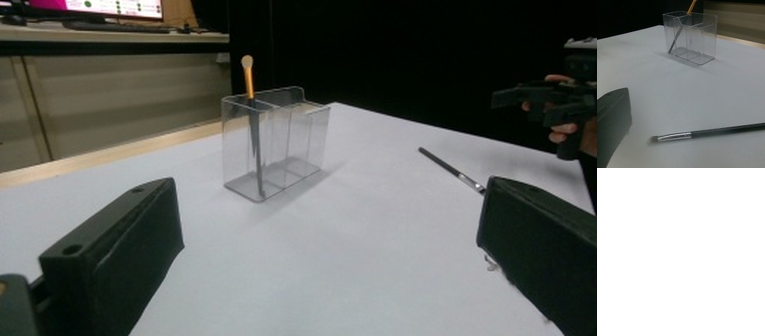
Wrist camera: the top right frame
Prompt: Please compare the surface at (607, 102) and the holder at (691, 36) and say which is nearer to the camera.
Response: The surface at (607, 102) sits closer.

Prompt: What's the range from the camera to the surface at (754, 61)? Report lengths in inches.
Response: The surface at (754, 61) sits about 14.2 in away.

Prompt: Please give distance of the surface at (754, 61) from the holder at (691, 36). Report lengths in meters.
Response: Just about 0.159 m.

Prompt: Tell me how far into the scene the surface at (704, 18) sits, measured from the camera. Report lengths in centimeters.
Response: 36.0 cm from the camera.

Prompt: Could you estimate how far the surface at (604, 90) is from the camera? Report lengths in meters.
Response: Approximately 0.301 m.

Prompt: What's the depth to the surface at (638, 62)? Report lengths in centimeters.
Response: I'd say 39.4 cm.

